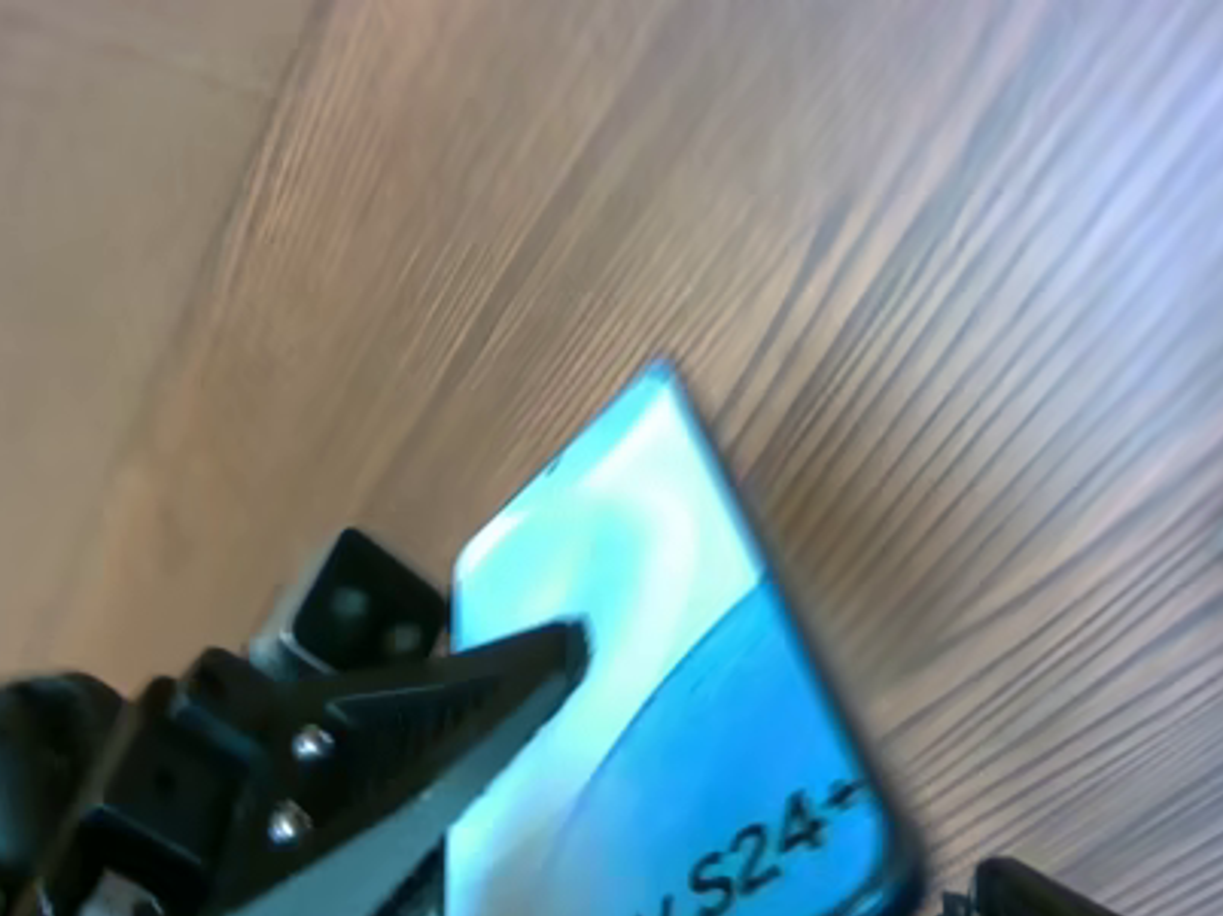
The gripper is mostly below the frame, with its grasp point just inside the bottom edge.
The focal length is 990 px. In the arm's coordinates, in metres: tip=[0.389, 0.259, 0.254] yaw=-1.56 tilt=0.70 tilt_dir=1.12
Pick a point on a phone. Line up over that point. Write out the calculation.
Phone: pixel (686, 862)
Where the gripper would land: (722, 751)
Offset right in the image ≈ 0.000 m
Offset up in the image ≈ -0.013 m
Image right, in the arm's axes = (cos(yaw), sin(yaw)) = (cos(-1.56), sin(-1.56)) = (0.011, -1.000)
Image up, in the arm's axes = (-sin(yaw), cos(yaw)) = (1.000, 0.011)
Move = offset right × image right + offset up × image up = 0.000 × (0.011, -1.000) + (-0.013) × (1.000, 0.011) = (-0.013, 0.000) m
New position = tip + move = (0.389, 0.259) + (-0.013, 0.000) = (0.376, 0.259) m
Distance to move = √((-0.013)² + 0.000²) = 0.013 m
Lined up before the move (within 0.02 m)? 0.013 < 0.02, so yes
